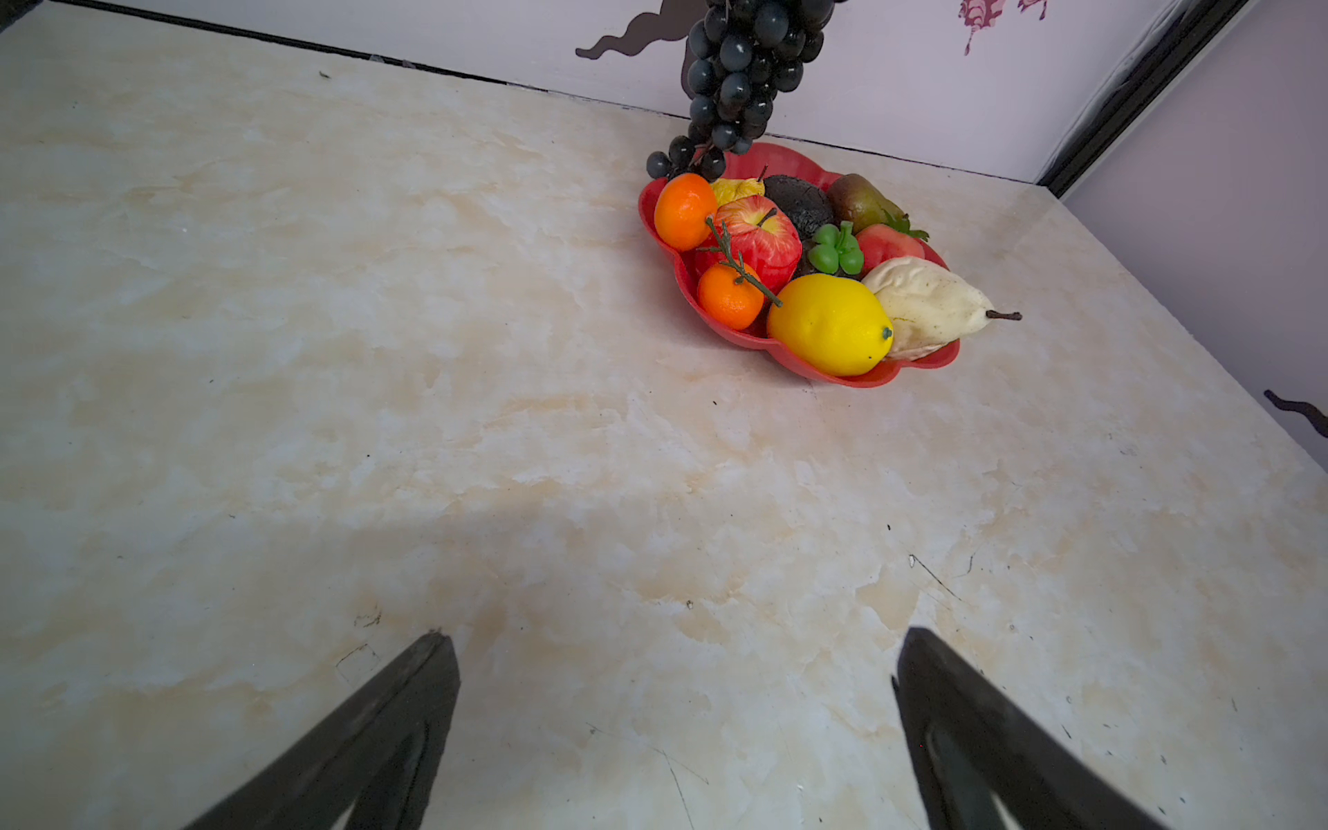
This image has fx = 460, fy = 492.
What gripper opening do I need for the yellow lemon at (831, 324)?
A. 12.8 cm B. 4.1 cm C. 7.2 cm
C

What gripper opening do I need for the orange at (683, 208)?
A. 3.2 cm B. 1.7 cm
A

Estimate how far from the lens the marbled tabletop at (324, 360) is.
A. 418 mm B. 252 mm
B

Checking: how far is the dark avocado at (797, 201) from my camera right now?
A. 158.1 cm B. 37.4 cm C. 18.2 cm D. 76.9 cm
B

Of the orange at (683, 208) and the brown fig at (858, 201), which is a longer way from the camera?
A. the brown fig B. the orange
A

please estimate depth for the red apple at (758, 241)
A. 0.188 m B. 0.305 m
B

